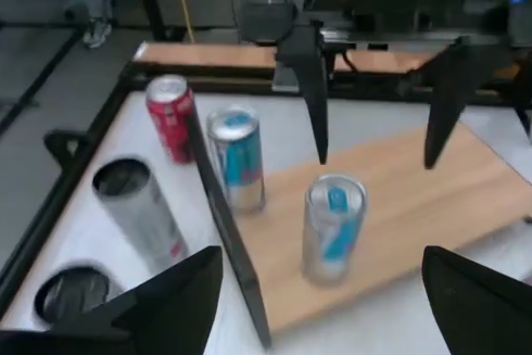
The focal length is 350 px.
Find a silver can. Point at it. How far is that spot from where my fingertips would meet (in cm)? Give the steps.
Where the fingertips would meet: pixel (320, 259), depth ≈ 11.0 cm
Silver can: pixel (126, 186), depth ≈ 33.3 cm
Ahead = object depth − fingertip depth = 33.3 − 11.0 = 22.3 cm
Right of the fingertips ≈ -16.3 cm
Down from the fingertips ≈ -3.1 cm
Total distance = √(ahead² + right² + down²) = √(22.3² + (-16.3)² + (-3.1)²) = 27.8 cm
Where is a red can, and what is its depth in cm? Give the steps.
Location: (169, 93)
Edges: (161, 76), (190, 160)
Apparent size = √((190 − 161)² + (160 − 76)²) = 89 px
Physical size ≈ 12.8 cm
Distance from the camera = focal length × physical size ÷ apparent size = 350 × 12.8 ÷ 89 = 50.3 cm
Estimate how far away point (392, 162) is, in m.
0.498
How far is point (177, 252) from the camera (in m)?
0.425
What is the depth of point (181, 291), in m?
0.075
